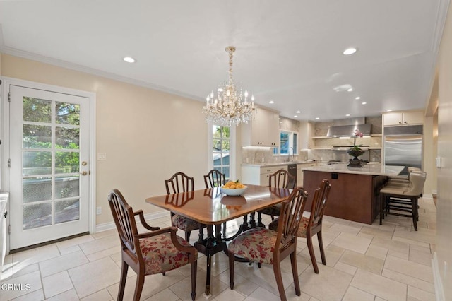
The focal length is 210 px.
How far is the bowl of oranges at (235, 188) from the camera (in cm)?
243.4
